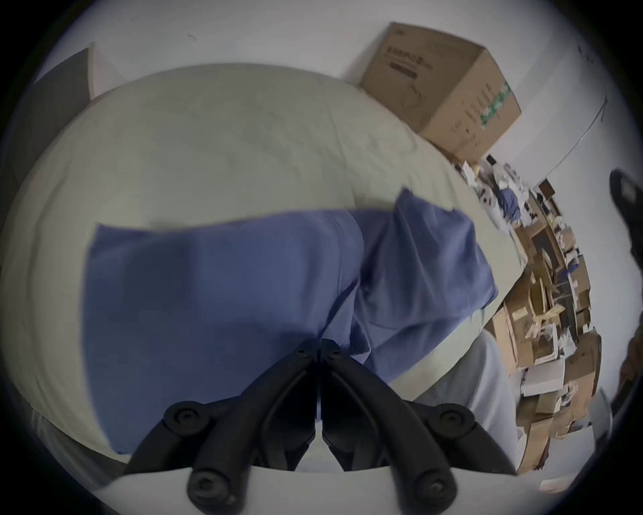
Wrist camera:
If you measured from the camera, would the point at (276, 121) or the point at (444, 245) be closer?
The point at (444, 245).
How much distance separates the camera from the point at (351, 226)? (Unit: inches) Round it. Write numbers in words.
Seven inches.
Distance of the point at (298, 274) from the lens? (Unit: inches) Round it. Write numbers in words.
Six inches.
